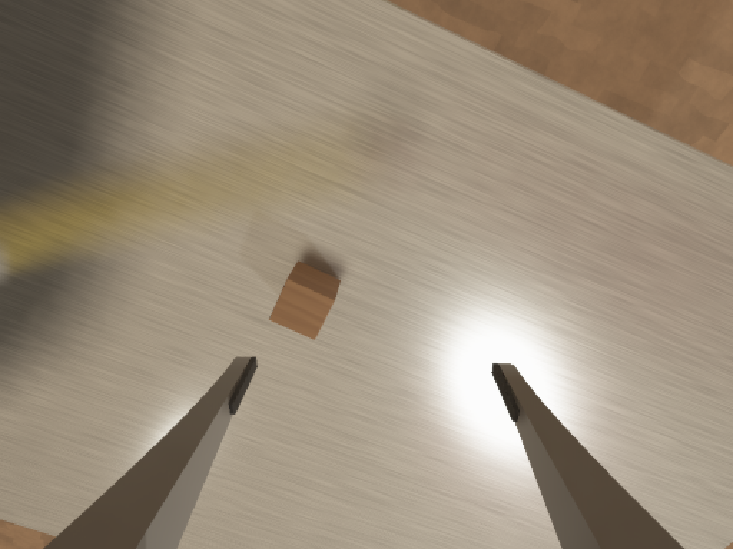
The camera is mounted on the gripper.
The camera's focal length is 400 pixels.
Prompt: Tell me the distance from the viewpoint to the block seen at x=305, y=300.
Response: 37.5 cm

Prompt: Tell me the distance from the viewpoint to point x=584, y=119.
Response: 34.9 cm

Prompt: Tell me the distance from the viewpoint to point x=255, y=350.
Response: 45.7 cm

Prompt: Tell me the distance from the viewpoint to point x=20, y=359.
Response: 47.9 cm

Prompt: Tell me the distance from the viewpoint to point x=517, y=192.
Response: 37.5 cm

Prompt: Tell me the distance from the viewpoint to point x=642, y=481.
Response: 49.9 cm

